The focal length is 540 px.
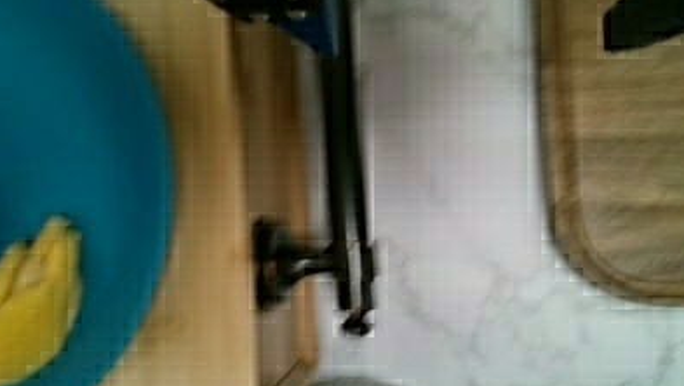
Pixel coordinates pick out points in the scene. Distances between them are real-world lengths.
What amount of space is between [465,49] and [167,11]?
193 millimetres

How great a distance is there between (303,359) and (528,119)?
8.41 inches

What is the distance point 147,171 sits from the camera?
9.32 inches

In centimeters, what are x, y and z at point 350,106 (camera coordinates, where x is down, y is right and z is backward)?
(-4.5, 0.5, -28.0)

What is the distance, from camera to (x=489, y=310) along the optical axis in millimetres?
350

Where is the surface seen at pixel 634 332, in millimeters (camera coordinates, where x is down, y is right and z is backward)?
(88, 184, -333)

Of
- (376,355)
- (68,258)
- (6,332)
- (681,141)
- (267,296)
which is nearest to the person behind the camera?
(6,332)

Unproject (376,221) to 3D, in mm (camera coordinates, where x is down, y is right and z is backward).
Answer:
(20, 24, -366)

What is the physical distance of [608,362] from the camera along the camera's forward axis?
33.6 centimetres

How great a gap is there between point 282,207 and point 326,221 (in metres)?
0.050

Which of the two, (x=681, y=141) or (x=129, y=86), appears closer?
(x=129, y=86)

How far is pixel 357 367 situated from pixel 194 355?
147mm

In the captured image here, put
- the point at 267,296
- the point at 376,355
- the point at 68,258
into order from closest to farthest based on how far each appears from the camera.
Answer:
the point at 68,258
the point at 267,296
the point at 376,355

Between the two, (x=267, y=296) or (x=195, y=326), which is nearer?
(x=195, y=326)

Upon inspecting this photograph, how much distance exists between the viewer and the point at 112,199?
9.86 inches

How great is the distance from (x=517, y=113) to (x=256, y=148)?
6.86 inches

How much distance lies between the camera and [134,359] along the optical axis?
0.826 feet

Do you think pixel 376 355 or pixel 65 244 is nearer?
pixel 65 244

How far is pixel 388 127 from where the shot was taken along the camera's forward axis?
367 mm

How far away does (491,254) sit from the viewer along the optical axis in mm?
350

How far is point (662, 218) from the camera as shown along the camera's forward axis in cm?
31.7

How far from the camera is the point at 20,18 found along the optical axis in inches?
10.33

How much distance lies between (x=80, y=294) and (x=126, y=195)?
1.98 inches
